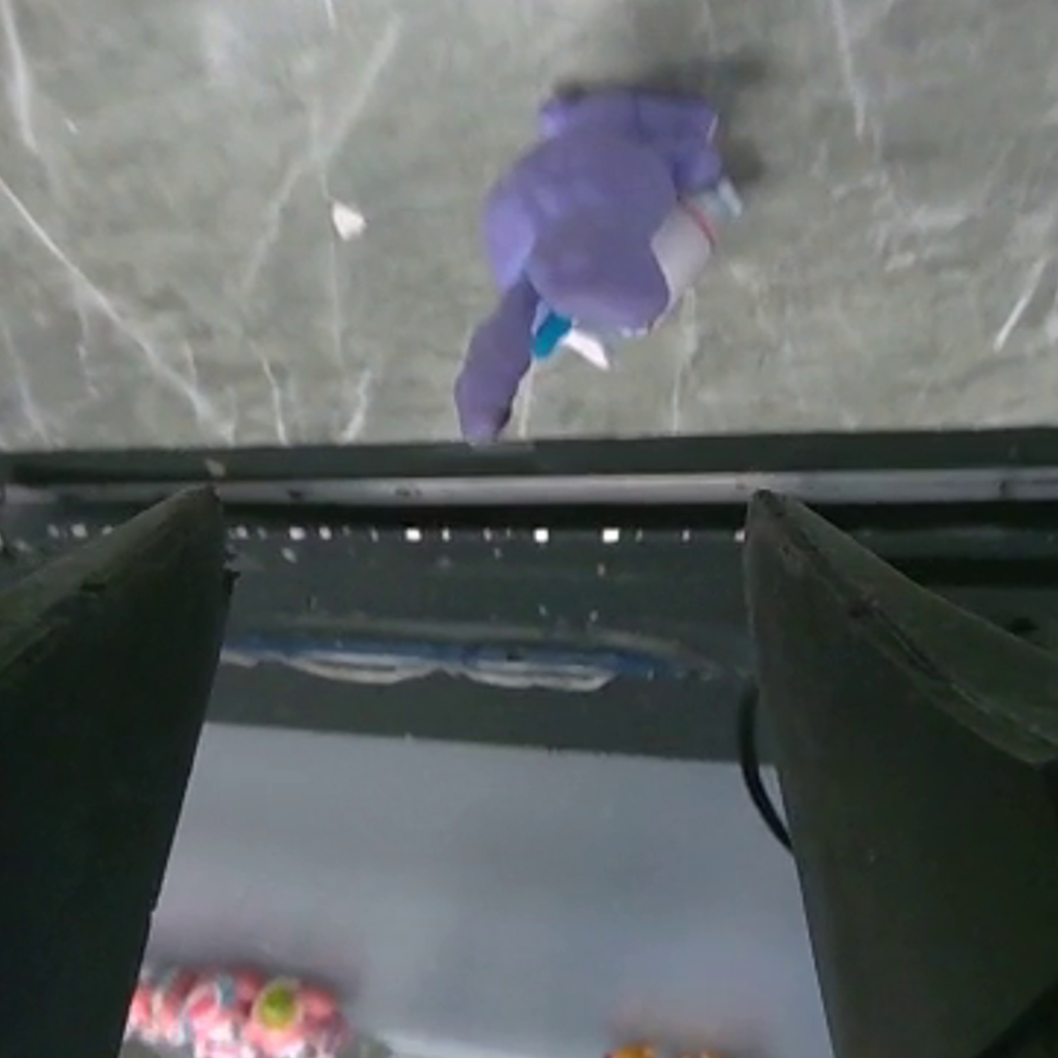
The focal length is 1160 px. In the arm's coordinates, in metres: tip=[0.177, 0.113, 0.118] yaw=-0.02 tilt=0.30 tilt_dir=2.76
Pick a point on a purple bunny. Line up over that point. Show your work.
Purple bunny: at (575, 215)
Going straight down, the gripper lands at: (568, 311)
Offset right in the picture ≈ -0.002 m
Offset up in the picture ≈ 0.009 m
Picture right, in the arm's axes = (cos(yaw), sin(yaw)) = (cos(-0.02), sin(-0.02)) = (1.000, -0.020)
Picture up, in the arm's axes = (-sin(yaw), cos(yaw)) = (0.020, 1.000)
Move = offset right × picture right + offset up × picture up = -0.002 × (1.000, -0.020) + 0.009 × (0.020, 1.000) = (-0.002, 0.009) m
Target = tip + move = (0.177, 0.113) + (-0.002, 0.009) = (0.175, 0.122) m
Length of the move = √((-0.002)² + 0.009²) = 0.009 m
Lined up already (within 0.02 m)? 0.009 < 0.02, so yes
